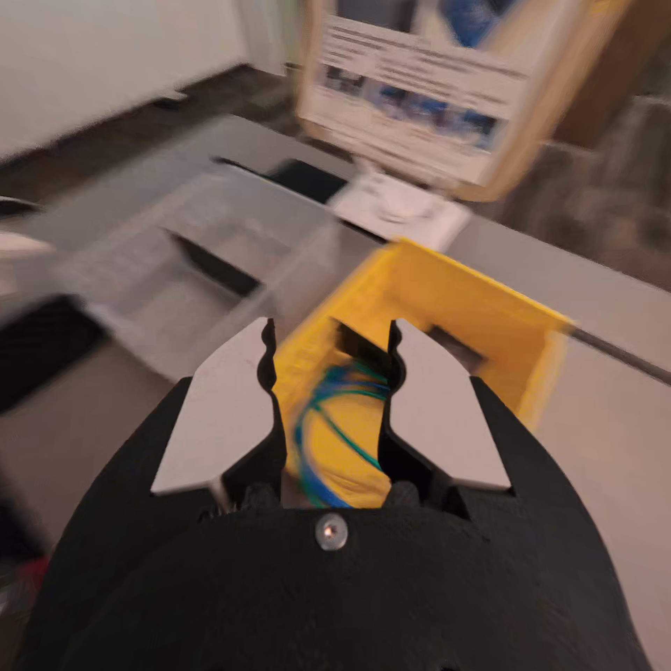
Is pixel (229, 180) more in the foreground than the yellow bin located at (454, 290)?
No
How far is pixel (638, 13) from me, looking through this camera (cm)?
151cm
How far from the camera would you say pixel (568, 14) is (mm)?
257mm
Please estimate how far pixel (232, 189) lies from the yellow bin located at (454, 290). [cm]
38cm
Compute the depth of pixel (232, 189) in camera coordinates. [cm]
46cm
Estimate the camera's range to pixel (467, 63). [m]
0.31m
